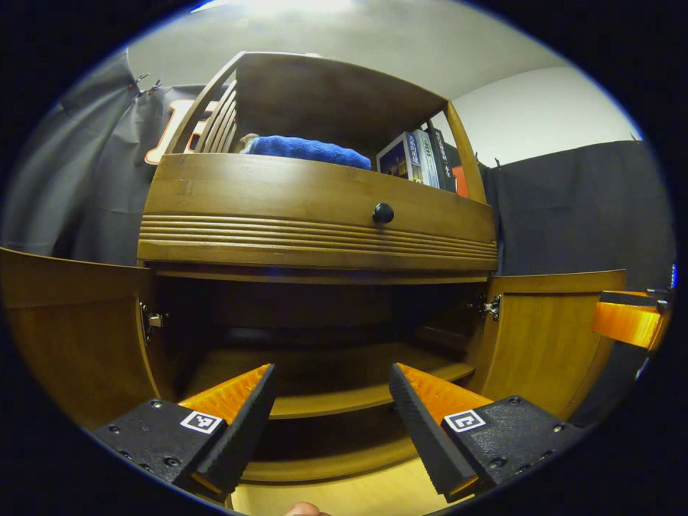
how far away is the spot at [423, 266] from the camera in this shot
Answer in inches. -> roughly 11.1 inches
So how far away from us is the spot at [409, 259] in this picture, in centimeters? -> roughly 27.6 centimeters
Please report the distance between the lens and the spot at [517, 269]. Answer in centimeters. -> roughly 64.5 centimeters
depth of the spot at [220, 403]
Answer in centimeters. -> roughly 8.8 centimeters
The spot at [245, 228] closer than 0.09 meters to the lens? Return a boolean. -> false
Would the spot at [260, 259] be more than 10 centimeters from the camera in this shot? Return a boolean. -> true
